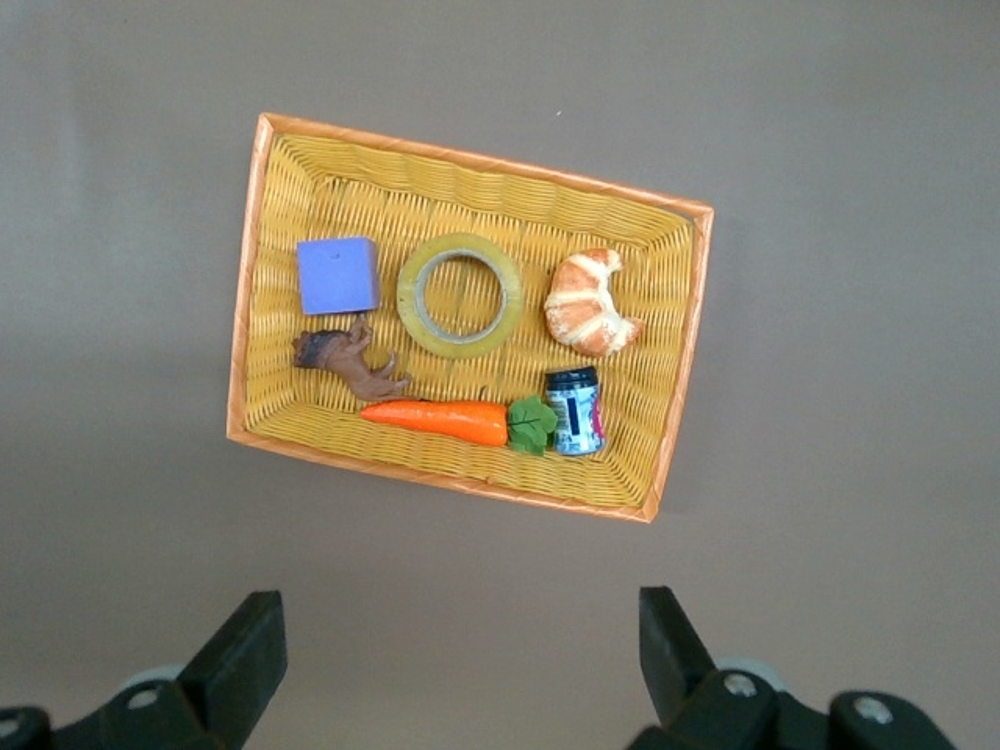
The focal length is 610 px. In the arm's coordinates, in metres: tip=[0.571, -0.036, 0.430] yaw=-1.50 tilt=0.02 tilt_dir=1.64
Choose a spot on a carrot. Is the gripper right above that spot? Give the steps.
Carrot: pixel (477, 422)
Going straight down, the gripper lands at: (497, 387)
Error right in the picture ≈ -0.018 m
Error up in the picture ≈ -0.028 m
Picture right, in the arm's axes = (cos(yaw), sin(yaw)) = (cos(-1.50), sin(-1.50)) = (0.071, -0.997)
Picture up, in the arm's axes = (-sin(yaw), cos(yaw)) = (0.997, 0.071)
Move = error right × picture right + error up × picture up = -0.018 × (0.071, -0.997) + (-0.028) × (0.997, 0.071) = (-0.029, 0.016) m
New position = tip + move = (0.571, -0.036) + (-0.029, 0.016) = (0.542, -0.020) m
Length of the move = √((-0.029)² + 0.016²) = 0.033 m
Lined up (within 0.02 m)? 0.033 ≥ 0.02, so no
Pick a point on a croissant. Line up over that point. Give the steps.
Croissant: pixel (585, 321)
Going straight down, the gripper lands at: (497, 387)
Error right in the picture ≈ 0.080 m
Error up in the picture ≈ 0.066 m
Picture right, in the arm's axes = (cos(yaw), sin(yaw)) = (cos(-1.50), sin(-1.50)) = (0.071, -0.997)
Picture up, in the arm's axes = (-sin(yaw), cos(yaw)) = (0.997, 0.071)
Move = error right × picture right + error up × picture up = 0.080 × (0.071, -0.997) + 0.066 × (0.997, 0.071) = (0.071, -0.075) m
New position = tip + move = (0.571, -0.036) + (0.071, -0.075) = (0.642, -0.111) m
Length of the move = √(0.071² + (-0.075)²) = 0.103 m
Lined up already (within 0.02 m)? 0.103 ≥ 0.02, so no
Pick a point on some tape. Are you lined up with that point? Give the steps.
Tape: pixel (442, 249)
Going straight down, the gripper lands at: (497, 387)
Error right in the picture ≈ -0.045 m
Error up in the picture ≈ 0.130 m
Picture right, in the arm's axes = (cos(yaw), sin(yaw)) = (cos(-1.50), sin(-1.50)) = (0.071, -0.997)
Picture up, in the arm's axes = (-sin(yaw), cos(yaw)) = (0.997, 0.071)
Move = error right × picture right + error up × picture up = -0.045 × (0.071, -0.997) + 0.130 × (0.997, 0.071) = (0.126, 0.054) m
New position = tip + move = (0.571, -0.036) + (0.126, 0.054) = (0.697, 0.018) m
Length of the move = √(0.126² + 0.054²) = 0.137 m
Lined up (within 0.02 m)? 0.137 ≥ 0.02, so no
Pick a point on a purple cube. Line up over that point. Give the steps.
Purple cube: pixel (338, 272)
Going straight down, the gripper lands at: (497, 387)
Error right in the picture ≈ -0.133 m
Error up in the picture ≈ 0.109 m
Picture right, in the arm's axes = (cos(yaw), sin(yaw)) = (cos(-1.50), sin(-1.50)) = (0.071, -0.997)
Picture up, in the arm's axes = (-sin(yaw), cos(yaw)) = (0.997, 0.071)
Move = error right × picture right + error up × picture up = -0.133 × (0.071, -0.997) + 0.109 × (0.997, 0.071) = (0.099, 0.140) m
New position = tip + move = (0.571, -0.036) + (0.099, 0.140) = (0.670, 0.104) m
Length of the move = √(0.099² + 0.140²) = 0.171 m
Lined up already (within 0.02 m)? 0.171 ≥ 0.02, so no
